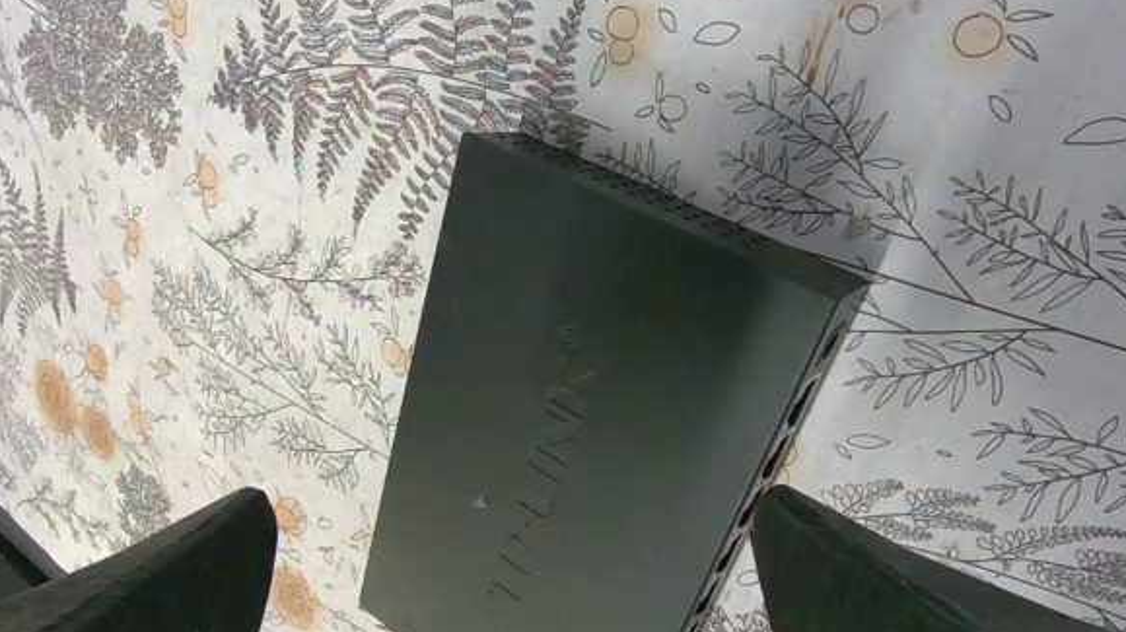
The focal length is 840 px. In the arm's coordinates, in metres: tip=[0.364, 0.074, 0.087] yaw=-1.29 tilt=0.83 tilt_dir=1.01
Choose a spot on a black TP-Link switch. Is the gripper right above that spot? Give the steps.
Black TP-Link switch: pixel (633, 331)
Where the gripper would land: (663, 420)
Offset right in the image: about -0.008 m
Offset up in the image: about 0.019 m
Image right, in the arm's axes = (cos(yaw), sin(yaw)) = (cos(-1.29), sin(-1.29)) = (0.277, -0.961)
Image up, in the arm's axes = (-sin(yaw), cos(yaw)) = (0.961, 0.277)
Move = offset right * image right + offset up * image up = -0.008 * (0.277, -0.961) + 0.019 * (0.961, 0.277) = (0.016, 0.013) m
Target = tip + move = (0.364, 0.074) + (0.016, 0.013) = (0.380, 0.087) m
Length of the move = sqrt(0.016^2 + 0.013^2) = 0.021 m
Lined up (within 0.02 m)? 0.021 >= 0.02, so no
